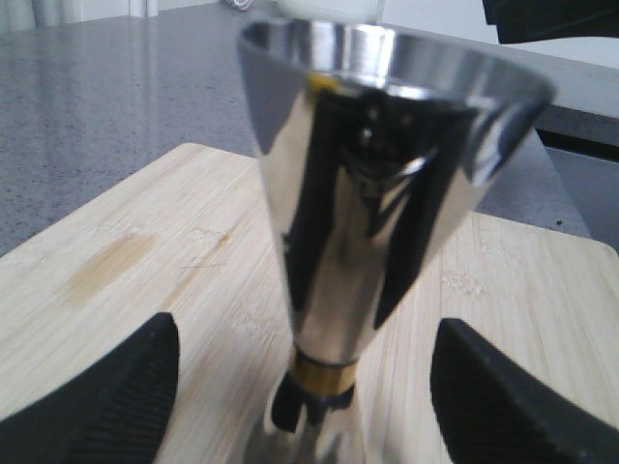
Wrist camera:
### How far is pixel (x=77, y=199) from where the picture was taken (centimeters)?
27.5 centimeters

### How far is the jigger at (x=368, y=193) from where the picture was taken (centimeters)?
6.1 centimeters

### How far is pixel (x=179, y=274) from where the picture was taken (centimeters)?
20.3 centimeters

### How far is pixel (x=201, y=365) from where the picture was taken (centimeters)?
16.3 centimeters

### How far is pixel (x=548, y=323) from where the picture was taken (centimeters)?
21.1 centimeters

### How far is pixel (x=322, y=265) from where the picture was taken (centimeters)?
7.2 centimeters

